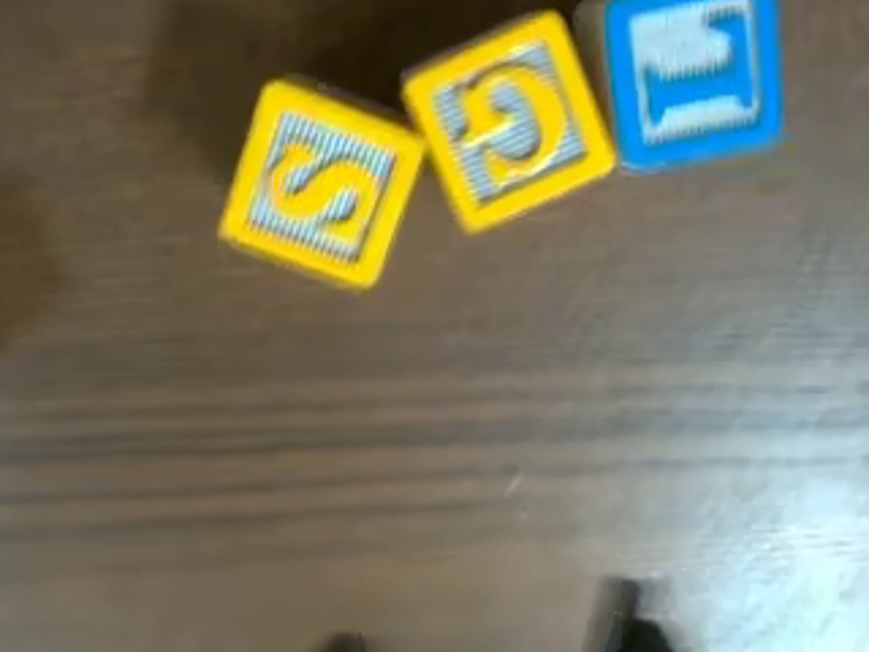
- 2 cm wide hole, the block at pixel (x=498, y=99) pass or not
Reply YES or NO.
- NO.
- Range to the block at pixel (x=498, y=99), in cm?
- 15.7 cm.
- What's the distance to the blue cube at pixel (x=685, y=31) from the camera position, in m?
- 0.155 m.
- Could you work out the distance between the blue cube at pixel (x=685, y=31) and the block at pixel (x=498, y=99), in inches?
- 1.4 in.
